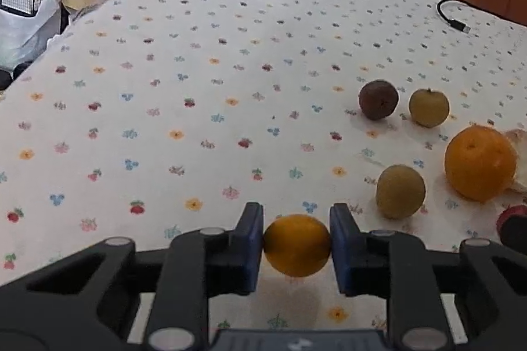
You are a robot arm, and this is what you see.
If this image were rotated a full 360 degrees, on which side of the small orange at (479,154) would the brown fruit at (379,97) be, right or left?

left

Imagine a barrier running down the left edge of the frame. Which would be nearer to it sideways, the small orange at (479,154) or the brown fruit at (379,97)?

the brown fruit

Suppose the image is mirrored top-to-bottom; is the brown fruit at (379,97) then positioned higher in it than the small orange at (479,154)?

no

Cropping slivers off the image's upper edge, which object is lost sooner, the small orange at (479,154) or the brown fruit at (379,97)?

the brown fruit

